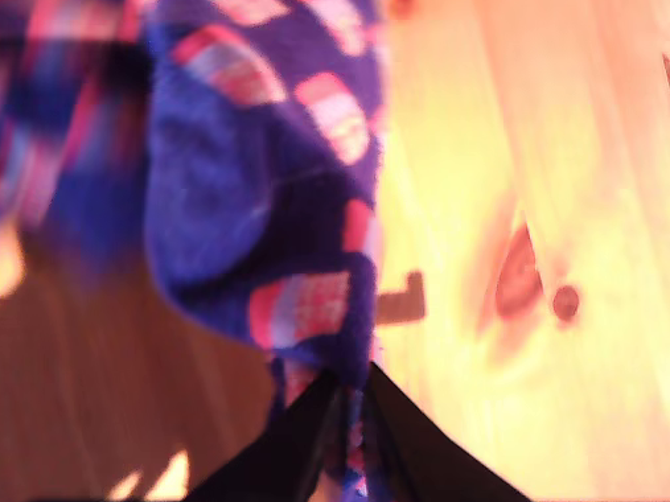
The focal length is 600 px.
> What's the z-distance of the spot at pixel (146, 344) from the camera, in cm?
About 20.7 centimetres from the camera.
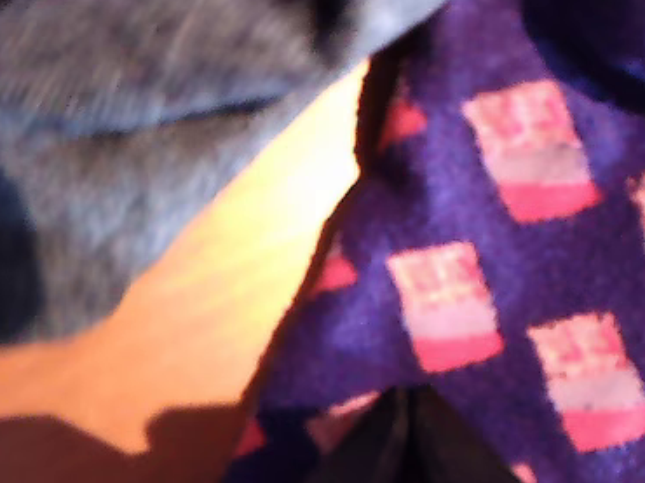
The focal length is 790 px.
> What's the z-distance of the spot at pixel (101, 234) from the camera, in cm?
About 11.6 centimetres from the camera.
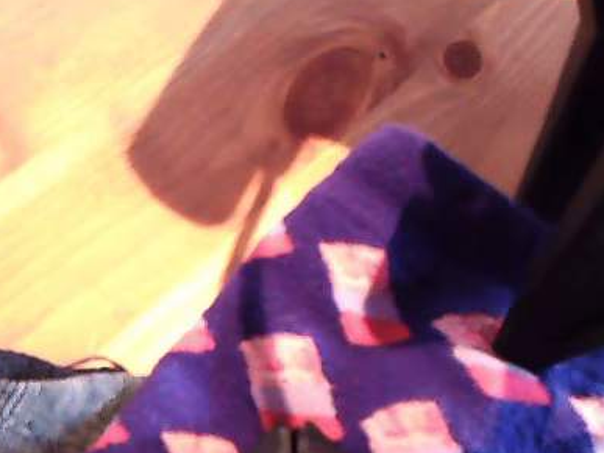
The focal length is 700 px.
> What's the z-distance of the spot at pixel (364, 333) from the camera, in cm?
About 13.9 centimetres from the camera.
